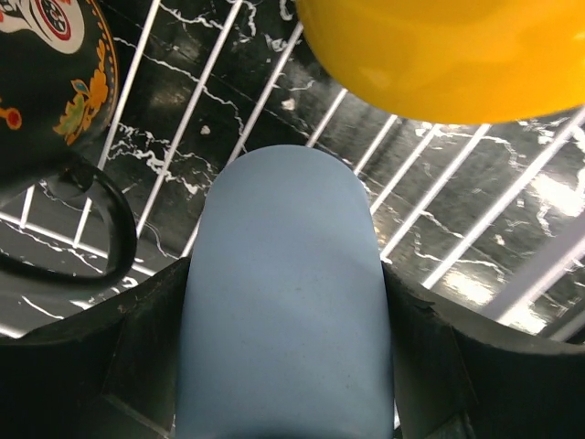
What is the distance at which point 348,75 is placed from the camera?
12.2 centimetres

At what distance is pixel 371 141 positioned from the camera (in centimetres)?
20.4

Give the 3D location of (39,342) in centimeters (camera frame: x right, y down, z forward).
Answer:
(-4.3, 2.0, 6.0)

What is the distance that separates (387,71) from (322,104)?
87 millimetres

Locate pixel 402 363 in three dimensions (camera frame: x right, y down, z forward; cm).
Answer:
(3.4, 4.4, 11.2)

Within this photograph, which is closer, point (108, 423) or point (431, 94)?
point (108, 423)

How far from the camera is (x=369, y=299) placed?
0.11 meters

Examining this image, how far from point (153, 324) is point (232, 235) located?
34 mm

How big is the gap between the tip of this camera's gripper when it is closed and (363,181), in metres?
0.09

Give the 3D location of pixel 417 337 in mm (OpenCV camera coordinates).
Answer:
(35, 33, 100)

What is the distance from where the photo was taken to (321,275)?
0.331 feet

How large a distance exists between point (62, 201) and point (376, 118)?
0.20 metres

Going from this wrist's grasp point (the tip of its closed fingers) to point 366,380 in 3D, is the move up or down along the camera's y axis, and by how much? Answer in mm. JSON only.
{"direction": "down", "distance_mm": 21}

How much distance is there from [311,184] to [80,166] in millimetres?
110

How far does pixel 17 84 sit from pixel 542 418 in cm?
14.3

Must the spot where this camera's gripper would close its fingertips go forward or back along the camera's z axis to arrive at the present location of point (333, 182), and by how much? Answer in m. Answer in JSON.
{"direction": "back", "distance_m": 0.018}

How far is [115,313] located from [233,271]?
0.03 m

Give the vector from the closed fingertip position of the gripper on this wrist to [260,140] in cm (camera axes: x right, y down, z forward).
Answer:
(-1.7, -6.6, 5.4)

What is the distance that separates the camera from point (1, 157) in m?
0.10

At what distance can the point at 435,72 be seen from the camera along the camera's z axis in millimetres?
101

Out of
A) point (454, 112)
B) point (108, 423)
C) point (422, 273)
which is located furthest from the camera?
point (422, 273)

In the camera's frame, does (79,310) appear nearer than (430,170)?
No

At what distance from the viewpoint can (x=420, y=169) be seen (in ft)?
0.70

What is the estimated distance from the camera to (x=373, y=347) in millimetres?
97

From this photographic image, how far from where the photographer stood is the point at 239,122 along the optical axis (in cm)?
19.8

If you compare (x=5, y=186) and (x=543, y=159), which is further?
(x=543, y=159)

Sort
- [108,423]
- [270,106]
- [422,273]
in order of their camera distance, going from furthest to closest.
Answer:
1. [422,273]
2. [270,106]
3. [108,423]
